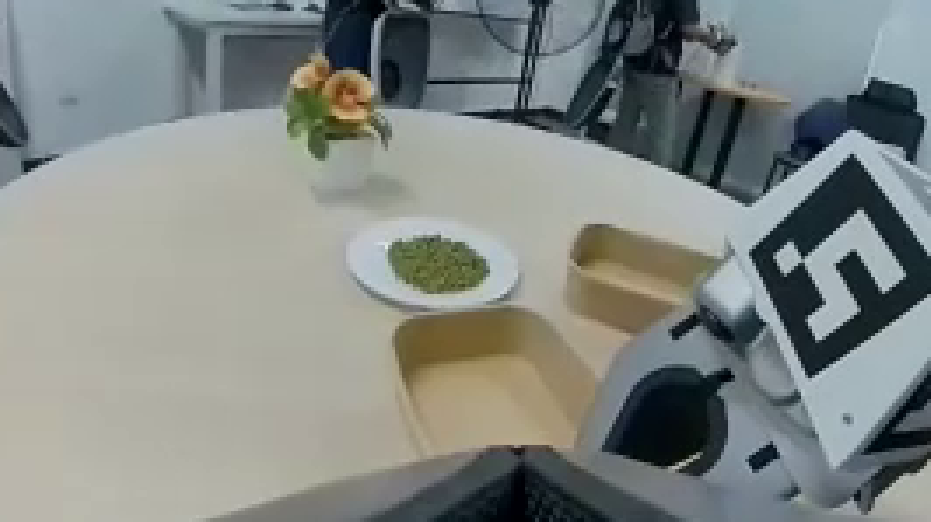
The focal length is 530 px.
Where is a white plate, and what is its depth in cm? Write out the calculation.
Position in the image: (365, 250)
Opposite edges: (348, 264), (516, 264)
Span in pixels = 516 - 348 = 168 px
Physical span ≈ 15.3 cm
Depth = focal length * physical span / span in pixels = 530 * 15.3 / 168 = 48.3 cm
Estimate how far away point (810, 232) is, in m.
0.15
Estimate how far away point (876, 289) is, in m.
0.13
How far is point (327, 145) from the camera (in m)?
0.54
